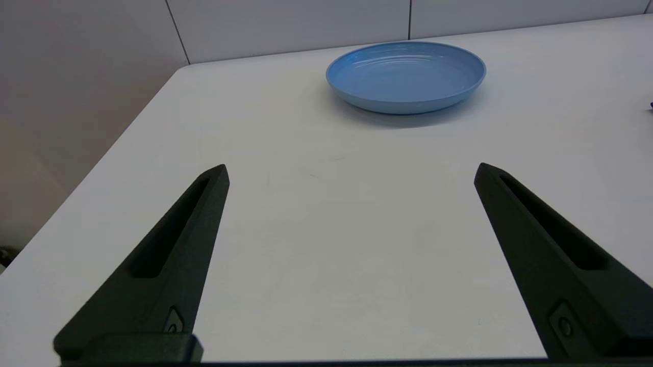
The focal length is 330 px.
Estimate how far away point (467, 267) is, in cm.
22.4
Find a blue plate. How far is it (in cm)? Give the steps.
Pixel: (400, 78)
Opposite edges: (326, 77), (483, 77)
Size in the image = 483 - 326 = 157 px
Real size ≈ 19.6 cm
Distance = focal length * real size / size in the image = 330 * 19.6 / 157 = 41.2 cm
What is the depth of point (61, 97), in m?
0.63
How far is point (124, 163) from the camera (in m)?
0.37
